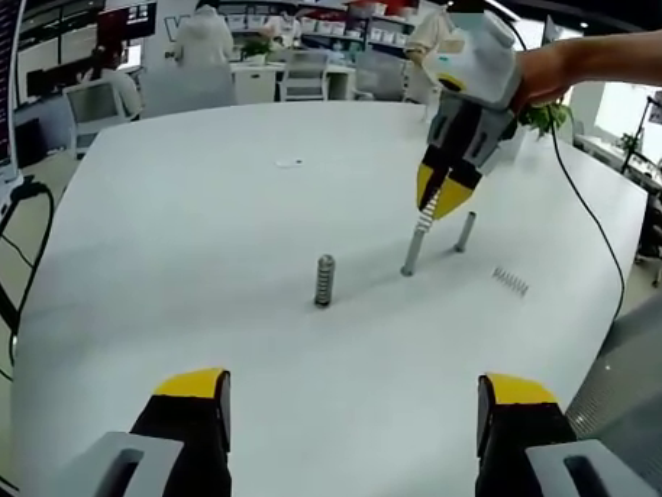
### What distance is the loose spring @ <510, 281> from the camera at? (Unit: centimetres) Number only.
35.5

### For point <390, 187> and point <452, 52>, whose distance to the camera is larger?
point <390, 187>

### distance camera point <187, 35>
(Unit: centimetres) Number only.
177.6

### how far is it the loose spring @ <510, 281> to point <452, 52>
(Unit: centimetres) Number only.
29.5

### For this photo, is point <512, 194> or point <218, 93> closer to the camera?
point <512, 194>

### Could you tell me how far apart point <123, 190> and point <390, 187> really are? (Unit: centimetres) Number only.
49.7

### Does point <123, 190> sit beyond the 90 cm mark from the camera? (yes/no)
No

